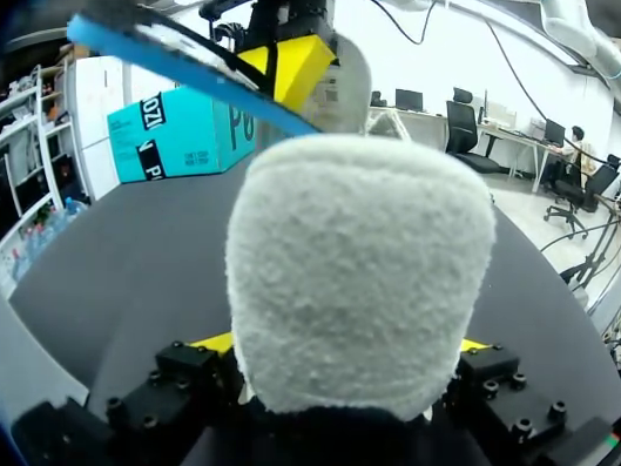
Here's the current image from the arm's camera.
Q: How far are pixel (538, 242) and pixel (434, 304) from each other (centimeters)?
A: 228 cm.
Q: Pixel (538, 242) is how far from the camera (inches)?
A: 55 in.
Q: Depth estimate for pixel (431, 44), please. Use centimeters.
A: 214 cm.
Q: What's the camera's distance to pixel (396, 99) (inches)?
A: 98 in.
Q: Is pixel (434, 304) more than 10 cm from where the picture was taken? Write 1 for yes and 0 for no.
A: 0
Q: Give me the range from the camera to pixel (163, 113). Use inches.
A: 13 in.
